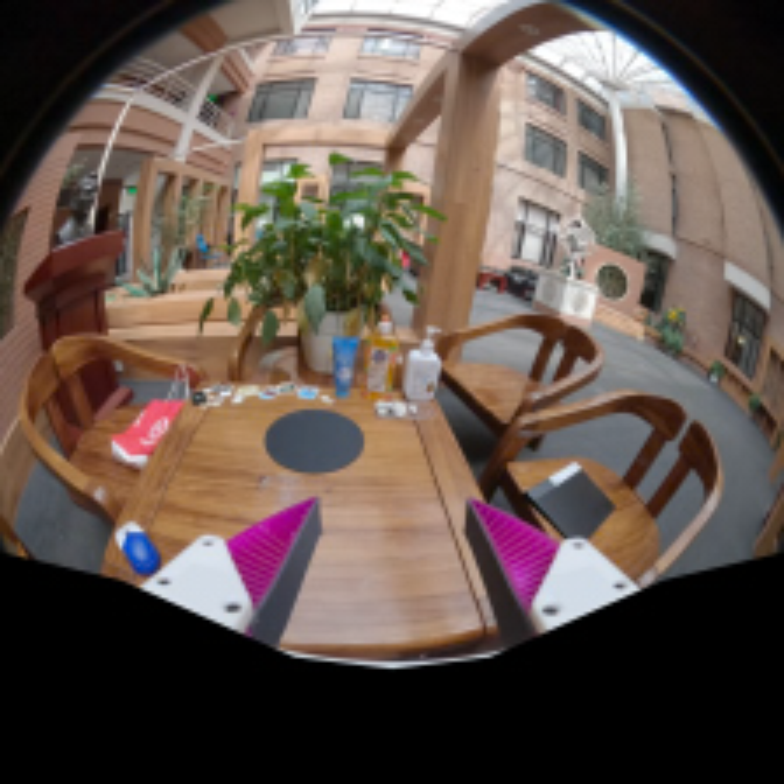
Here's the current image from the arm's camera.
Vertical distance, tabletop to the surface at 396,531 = 0 mm.
